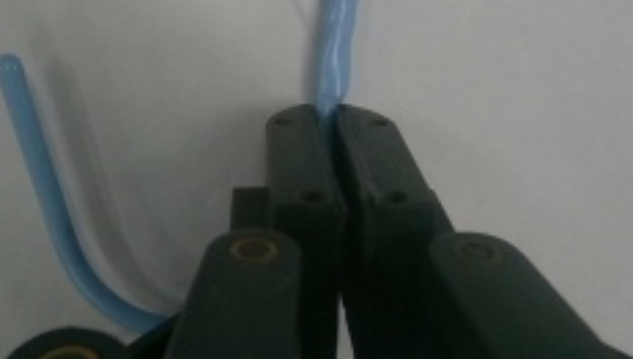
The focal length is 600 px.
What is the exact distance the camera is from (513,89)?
0.113 metres

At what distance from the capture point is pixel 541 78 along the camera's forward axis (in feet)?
0.371

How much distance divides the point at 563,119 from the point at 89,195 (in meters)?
0.089

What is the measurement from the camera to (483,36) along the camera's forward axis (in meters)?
0.110

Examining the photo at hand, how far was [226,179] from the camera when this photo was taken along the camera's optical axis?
109 mm

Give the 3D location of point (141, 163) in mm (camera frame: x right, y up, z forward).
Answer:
(-32, 3, 107)

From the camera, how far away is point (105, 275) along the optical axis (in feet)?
0.361

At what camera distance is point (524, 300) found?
64mm

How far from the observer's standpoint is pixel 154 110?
0.106 metres

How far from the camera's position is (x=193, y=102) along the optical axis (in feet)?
0.348

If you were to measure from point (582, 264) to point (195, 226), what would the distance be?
7.5 cm

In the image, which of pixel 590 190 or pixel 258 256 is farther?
pixel 590 190

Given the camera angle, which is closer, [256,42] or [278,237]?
[278,237]

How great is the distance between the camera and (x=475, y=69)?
111 millimetres

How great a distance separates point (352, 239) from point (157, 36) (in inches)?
2.09

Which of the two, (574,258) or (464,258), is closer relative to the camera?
(464,258)

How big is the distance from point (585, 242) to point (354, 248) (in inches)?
2.51

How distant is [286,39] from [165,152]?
30 mm

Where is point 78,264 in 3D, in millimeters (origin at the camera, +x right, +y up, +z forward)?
(-44, -16, 108)

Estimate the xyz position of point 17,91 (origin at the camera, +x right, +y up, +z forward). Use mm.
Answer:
(-53, 15, 101)

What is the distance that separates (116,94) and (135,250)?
29mm
